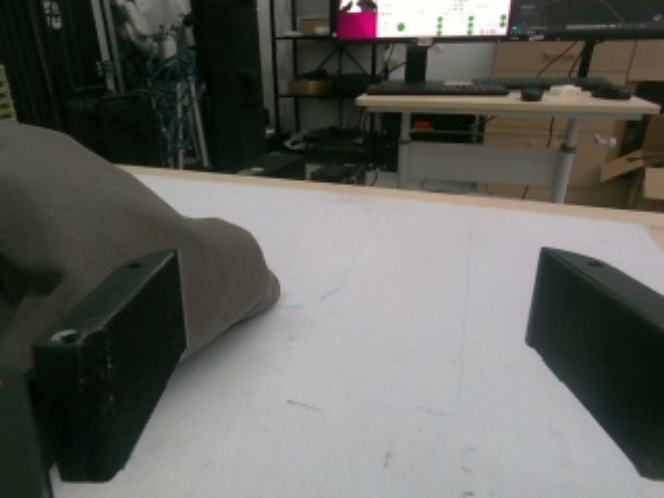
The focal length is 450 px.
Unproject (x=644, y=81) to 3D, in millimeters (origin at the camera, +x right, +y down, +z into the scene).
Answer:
(1371, -735, 2011)

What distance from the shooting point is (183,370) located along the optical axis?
20.1 centimetres

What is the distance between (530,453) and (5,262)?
7.09 inches

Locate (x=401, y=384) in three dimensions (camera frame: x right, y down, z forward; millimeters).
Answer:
(30, 58, 194)

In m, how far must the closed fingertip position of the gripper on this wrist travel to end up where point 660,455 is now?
0.067

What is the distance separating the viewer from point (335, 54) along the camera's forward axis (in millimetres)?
3097

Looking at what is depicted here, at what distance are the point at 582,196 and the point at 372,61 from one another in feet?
4.577

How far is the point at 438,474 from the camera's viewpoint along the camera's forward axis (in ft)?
0.506

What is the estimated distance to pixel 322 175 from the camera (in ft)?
5.342

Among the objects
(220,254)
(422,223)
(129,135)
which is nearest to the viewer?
(220,254)

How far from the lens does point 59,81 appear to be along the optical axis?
2140mm

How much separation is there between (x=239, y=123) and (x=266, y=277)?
7.643 ft

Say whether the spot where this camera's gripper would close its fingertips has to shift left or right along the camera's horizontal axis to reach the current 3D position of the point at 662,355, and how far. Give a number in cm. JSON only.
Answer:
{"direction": "right", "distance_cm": 4.5}

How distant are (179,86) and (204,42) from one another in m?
0.266

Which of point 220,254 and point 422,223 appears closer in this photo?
point 220,254

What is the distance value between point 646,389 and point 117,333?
0.084 metres

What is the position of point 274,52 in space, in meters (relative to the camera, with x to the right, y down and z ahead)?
(-0.377, -1.293, 2.950)

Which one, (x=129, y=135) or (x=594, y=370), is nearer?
(x=594, y=370)

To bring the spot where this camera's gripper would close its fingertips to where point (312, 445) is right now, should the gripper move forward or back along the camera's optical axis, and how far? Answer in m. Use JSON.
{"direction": "forward", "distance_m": 0.052}

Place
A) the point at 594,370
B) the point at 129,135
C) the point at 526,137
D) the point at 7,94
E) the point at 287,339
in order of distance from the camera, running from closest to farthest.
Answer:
the point at 594,370
the point at 287,339
the point at 7,94
the point at 129,135
the point at 526,137

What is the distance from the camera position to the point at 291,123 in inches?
132.18

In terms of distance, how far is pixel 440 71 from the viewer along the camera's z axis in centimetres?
272.5

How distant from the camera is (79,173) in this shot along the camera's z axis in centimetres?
16.3

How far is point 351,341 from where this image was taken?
0.221m

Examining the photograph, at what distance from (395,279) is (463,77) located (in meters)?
2.708

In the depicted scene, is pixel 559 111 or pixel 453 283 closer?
pixel 453 283

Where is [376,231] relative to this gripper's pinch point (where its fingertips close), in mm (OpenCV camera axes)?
(29, -20, 232)
